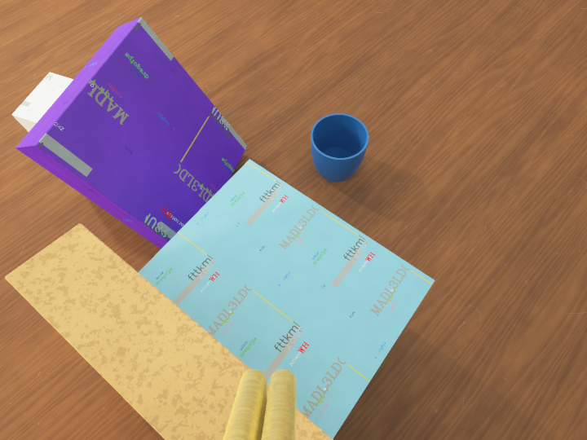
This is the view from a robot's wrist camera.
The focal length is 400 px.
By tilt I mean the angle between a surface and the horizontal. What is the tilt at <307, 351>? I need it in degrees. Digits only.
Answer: 0
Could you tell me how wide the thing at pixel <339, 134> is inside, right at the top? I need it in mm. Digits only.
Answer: 44
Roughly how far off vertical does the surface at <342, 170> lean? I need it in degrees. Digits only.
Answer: 4
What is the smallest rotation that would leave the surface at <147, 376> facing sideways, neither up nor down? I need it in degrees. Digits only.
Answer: 79
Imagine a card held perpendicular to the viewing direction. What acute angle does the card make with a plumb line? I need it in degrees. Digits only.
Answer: 64
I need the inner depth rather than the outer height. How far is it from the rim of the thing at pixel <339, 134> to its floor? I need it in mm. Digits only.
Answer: 39
